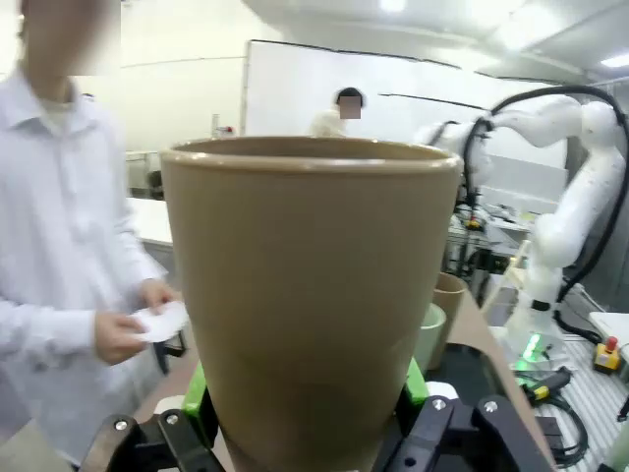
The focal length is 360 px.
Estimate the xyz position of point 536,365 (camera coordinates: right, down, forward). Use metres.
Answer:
(0.589, 0.330, 0.770)

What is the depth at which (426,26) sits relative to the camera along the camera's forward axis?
319.7 centimetres

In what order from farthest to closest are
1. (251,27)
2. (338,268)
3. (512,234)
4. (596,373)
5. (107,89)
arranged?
(107,89), (251,27), (512,234), (596,373), (338,268)

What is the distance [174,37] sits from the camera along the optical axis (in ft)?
13.741

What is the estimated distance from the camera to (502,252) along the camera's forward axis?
2340mm

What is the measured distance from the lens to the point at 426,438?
0.080 metres

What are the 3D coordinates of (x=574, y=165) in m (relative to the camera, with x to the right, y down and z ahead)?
(3.041, -0.864, 3.292)

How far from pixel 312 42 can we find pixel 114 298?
384.7 centimetres

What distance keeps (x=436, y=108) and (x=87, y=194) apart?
11.213 ft

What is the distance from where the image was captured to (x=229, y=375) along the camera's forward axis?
83 millimetres

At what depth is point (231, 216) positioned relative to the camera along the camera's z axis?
6.3 cm

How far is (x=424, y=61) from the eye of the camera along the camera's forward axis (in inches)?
128.72

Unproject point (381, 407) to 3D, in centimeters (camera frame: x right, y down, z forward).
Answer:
(1.9, 4.7, 9.2)

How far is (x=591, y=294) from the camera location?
9.734ft

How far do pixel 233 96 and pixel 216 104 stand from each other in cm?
26.2

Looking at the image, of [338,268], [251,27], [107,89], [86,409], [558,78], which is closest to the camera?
[338,268]

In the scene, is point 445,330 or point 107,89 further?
point 107,89

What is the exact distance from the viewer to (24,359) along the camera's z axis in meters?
0.380

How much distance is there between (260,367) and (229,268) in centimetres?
2.6

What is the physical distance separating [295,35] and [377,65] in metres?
1.095

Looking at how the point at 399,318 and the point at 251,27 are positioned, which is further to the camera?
the point at 251,27

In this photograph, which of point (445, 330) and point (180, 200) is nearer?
point (180, 200)

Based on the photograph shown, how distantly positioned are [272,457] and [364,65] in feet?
12.065
